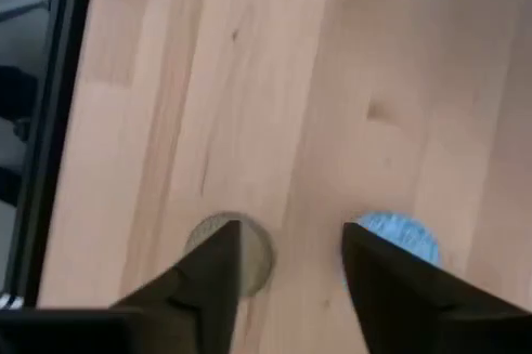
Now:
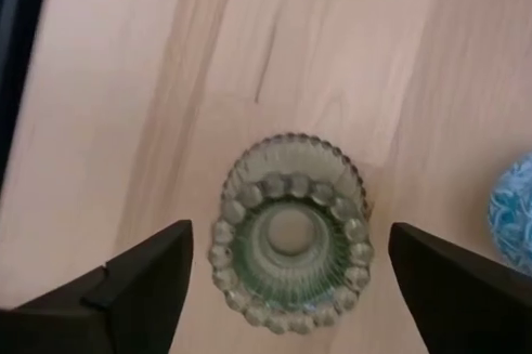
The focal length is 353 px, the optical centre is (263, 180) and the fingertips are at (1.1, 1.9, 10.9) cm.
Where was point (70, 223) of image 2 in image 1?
[92, 272]
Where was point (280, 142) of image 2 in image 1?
[217, 219]
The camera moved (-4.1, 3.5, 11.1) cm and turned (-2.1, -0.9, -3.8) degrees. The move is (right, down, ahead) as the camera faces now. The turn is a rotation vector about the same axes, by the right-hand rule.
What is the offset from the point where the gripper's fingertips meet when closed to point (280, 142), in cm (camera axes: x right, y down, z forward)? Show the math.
Same point in image 1: (217, 219)
Lens distortion: small
Corrected for the turn = (217, 219) rotated by (2.1, 0.9, 3.8) degrees = (221, 203)
Shift in y = 203 − 142 = 61 px
Pixels from centre = 203 − 180 = 23 px
Depth = (focal length × move down − pixels from centre × move ahead) ÷ shift = (353 × 3.5 − 23 × 11.1) ÷ 61 = (1235.5 − 255.3) ÷ 61 = 980.2 ÷ 61 = 16.1 cm
Right of the camera = (x − centre x) × depth ÷ focal length = (280 − 263) × 16.1 ÷ 353 = 0.8 cm
Down from the camera = (y − centre y) × depth ÷ focal length = (142 − 180) × 16.1 ÷ 353 = -1.7 cm
Offset = (right, down, depth) − fingertips = (0.8, -1.7, 16.1) − (1.1, 1.9, 10.9) = (-0.3, -3.6, 5.2) cm
Would the fingertips close on that exact spot? no
